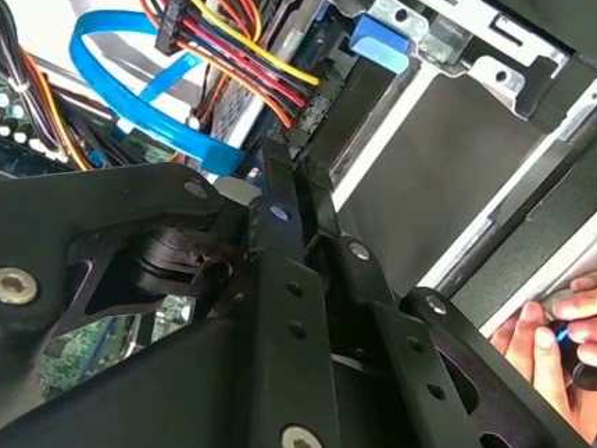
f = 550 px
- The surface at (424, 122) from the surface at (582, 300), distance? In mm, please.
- 214 mm
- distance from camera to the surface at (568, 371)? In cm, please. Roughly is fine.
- 42 cm
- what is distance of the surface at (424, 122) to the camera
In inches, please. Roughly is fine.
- 11 in
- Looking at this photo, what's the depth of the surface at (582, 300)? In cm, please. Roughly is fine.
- 41 cm
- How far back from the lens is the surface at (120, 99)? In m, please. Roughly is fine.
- 0.15 m
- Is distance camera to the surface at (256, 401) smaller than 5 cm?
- nope
